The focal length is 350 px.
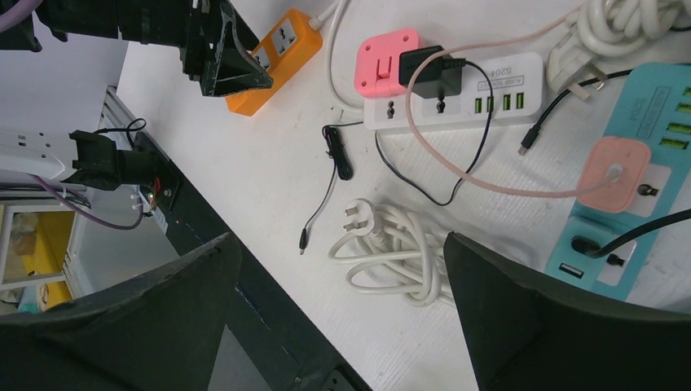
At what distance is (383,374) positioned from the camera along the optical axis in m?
0.37

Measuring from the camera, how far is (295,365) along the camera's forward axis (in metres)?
0.45

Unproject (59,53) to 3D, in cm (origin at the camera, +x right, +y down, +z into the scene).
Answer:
(-59.3, -30.0, 72.0)

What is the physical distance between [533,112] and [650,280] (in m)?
0.14

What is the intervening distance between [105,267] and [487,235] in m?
0.86

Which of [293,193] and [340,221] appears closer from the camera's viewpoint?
[340,221]

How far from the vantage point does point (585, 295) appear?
83mm

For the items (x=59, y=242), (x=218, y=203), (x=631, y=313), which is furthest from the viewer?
(x=59, y=242)

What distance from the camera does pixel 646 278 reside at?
244mm

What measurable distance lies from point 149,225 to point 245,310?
31.7 cm

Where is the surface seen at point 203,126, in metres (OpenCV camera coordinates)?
(-0.233, -0.117, 0.572)

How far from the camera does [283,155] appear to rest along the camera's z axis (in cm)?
45.9

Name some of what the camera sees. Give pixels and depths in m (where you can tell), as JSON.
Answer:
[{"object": "pink plug", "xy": [385, 61], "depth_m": 0.317}, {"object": "peach adapter", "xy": [619, 173], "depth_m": 0.182}, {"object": "teal strip", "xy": [644, 204], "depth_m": 0.222}, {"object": "black plug", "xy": [412, 68]}, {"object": "white power strip", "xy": [481, 98], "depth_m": 0.283}]

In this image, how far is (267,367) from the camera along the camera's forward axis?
1.564 feet

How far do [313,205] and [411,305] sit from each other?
16.4cm

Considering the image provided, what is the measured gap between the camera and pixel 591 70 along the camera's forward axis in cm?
24.6

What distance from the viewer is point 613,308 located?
70 millimetres

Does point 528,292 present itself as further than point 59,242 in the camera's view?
No
